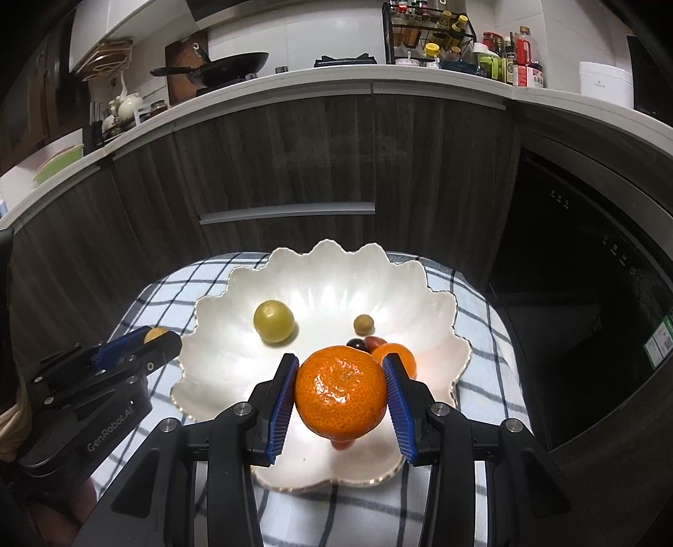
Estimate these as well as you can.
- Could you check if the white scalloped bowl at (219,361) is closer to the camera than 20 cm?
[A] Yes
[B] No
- B
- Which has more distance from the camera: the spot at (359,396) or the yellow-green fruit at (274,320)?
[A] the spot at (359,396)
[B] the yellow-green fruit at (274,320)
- B
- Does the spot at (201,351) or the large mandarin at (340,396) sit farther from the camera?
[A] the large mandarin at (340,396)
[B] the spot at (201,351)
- B
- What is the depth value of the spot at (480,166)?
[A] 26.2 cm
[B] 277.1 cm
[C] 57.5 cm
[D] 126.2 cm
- C
